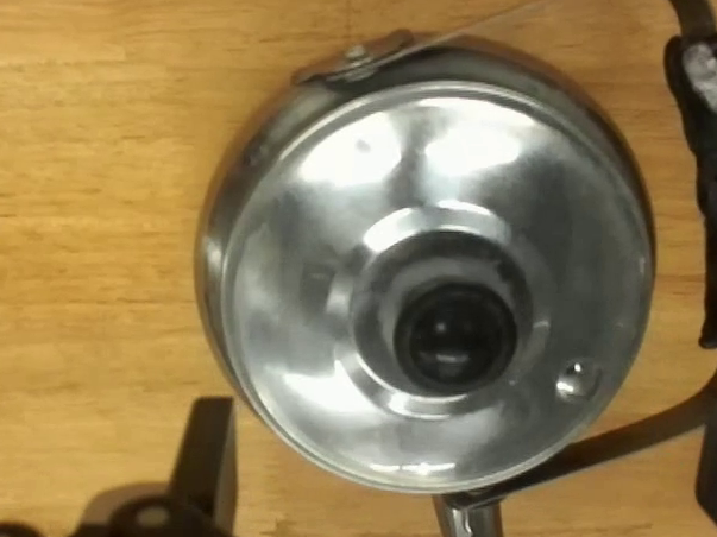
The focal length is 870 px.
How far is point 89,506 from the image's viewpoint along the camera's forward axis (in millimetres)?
295

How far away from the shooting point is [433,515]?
0.991 ft

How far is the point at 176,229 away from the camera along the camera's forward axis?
0.27 m

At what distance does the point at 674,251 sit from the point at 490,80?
12.8 cm

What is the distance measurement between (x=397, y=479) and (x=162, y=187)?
12.0 cm

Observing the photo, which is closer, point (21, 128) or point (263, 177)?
point (263, 177)

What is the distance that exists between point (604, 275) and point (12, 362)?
193mm

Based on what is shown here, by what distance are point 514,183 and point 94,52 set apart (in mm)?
139

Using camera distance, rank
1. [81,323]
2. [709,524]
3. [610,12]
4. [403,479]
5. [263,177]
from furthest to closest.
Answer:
[709,524] > [81,323] > [610,12] > [403,479] > [263,177]

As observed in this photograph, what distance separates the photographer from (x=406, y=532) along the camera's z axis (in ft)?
1.00

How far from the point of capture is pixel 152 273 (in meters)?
0.27

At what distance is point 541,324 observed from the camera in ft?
0.61

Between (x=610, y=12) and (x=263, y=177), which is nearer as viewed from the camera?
(x=263, y=177)

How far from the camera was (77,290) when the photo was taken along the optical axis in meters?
0.27

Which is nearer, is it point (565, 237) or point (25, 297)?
point (565, 237)

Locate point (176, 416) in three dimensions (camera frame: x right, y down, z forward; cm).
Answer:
(-6.1, 5.0, 28.8)

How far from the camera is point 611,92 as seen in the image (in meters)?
0.26

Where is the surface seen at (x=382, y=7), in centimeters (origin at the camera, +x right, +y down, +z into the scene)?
(0.6, -7.3, 25.2)

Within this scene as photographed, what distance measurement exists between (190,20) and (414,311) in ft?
0.41

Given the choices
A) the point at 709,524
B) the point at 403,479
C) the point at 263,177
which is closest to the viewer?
the point at 263,177

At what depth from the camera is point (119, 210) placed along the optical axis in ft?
0.88

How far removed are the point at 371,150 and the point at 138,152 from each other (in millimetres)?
112

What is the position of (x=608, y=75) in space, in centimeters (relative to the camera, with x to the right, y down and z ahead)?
(7.2, -5.5, 26.0)
